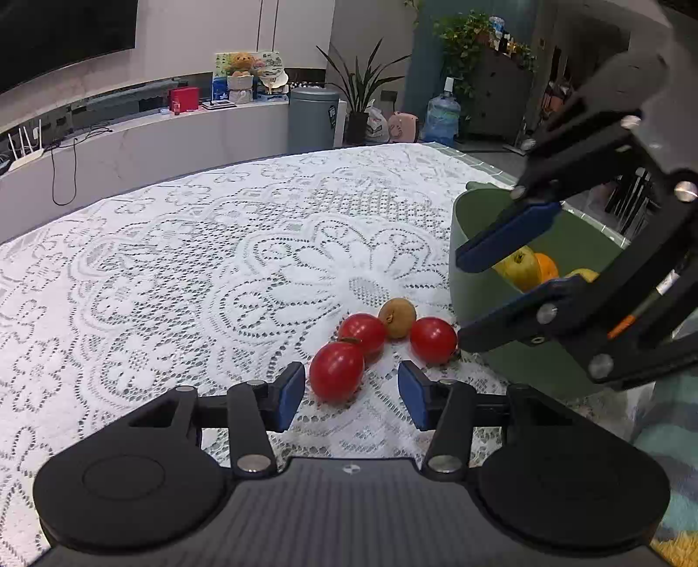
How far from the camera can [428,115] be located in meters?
2.253

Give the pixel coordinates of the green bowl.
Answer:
(471,279)

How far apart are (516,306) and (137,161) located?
161.3 cm

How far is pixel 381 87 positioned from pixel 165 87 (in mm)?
1568

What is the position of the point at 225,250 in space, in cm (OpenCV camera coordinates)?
(-11.3, -3.7, 27.9)

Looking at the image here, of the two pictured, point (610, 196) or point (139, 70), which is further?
point (610, 196)

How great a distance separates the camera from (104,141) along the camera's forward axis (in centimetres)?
101.5

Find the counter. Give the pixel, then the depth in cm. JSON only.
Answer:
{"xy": [175, 262], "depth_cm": 25.7}

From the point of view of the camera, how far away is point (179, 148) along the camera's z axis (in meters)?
1.287

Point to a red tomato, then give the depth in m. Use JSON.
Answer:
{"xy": [337, 371], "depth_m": 0.168}

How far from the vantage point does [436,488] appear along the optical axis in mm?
50

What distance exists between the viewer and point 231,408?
88 mm

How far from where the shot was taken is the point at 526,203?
0.118 metres

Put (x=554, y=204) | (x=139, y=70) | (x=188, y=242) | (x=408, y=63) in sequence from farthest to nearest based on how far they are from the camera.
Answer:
1. (x=408, y=63)
2. (x=139, y=70)
3. (x=188, y=242)
4. (x=554, y=204)

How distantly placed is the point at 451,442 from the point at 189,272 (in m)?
0.245

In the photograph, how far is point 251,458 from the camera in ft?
0.202

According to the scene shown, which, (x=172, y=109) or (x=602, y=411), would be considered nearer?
(x=602, y=411)

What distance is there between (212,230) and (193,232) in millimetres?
20

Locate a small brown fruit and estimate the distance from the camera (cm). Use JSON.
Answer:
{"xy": [397, 317], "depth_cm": 21.0}

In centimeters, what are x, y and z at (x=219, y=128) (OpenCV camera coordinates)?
(-64.3, -79.7, 136.1)

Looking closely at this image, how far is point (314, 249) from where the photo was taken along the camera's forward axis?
11.40 inches
